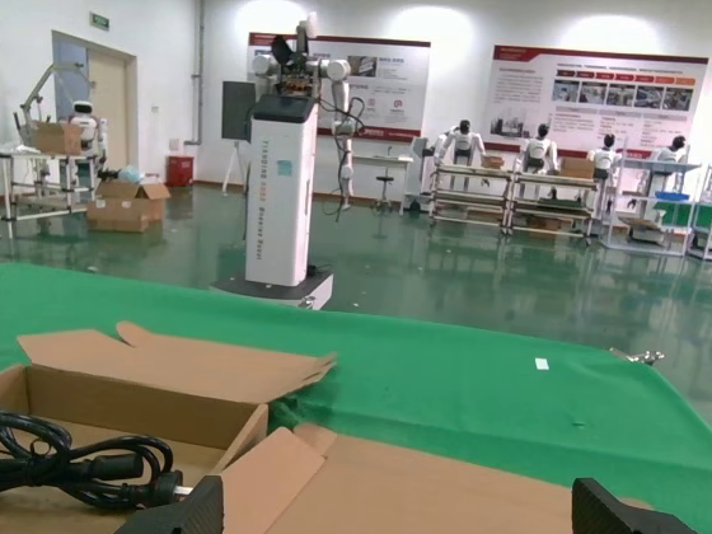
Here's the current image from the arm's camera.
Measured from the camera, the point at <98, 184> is 516 cm away.
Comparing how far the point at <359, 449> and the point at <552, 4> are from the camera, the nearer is the point at <359, 449>.
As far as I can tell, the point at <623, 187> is 594 cm from the camera.
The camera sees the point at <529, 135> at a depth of 627 cm.
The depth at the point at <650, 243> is 569 cm.
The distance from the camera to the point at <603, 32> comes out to 594 cm.
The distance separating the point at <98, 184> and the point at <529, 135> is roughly 503 cm.
